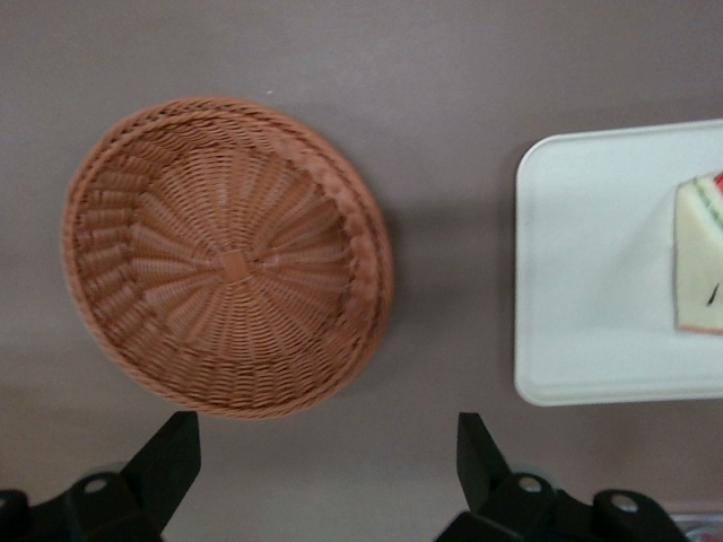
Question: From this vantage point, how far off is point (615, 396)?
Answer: 44.8 centimetres

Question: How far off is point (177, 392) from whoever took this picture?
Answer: 42.7 centimetres

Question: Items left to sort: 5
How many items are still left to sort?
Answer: There are 5 items left to sort.

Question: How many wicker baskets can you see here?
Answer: There is one wicker basket.

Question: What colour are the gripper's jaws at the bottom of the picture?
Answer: The gripper's jaws are black.

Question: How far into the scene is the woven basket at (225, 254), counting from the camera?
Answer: 41.8 centimetres

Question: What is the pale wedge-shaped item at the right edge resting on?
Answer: A white tray

